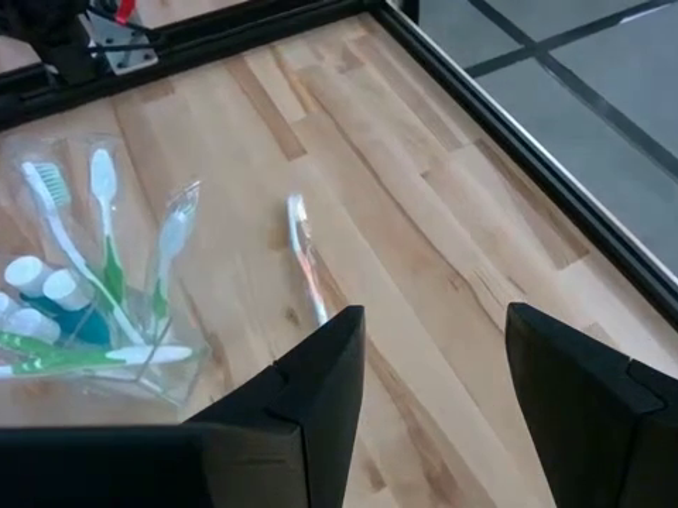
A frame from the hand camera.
Query: How should the TCP move, along its own three axes, to reach the toothbrush at pixel (102, 170)?
(A) right 7.5 inches / up 0.1 inches / forward 7.2 inches
(B) left 7.5 inches / up 0.1 inches / forward 7.2 inches
Result: B
